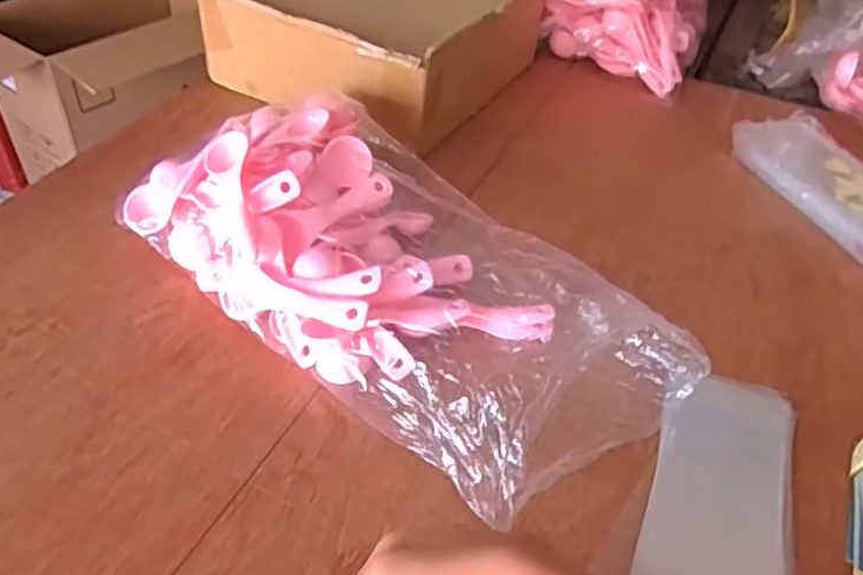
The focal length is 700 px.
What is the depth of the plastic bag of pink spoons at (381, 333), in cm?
47.9
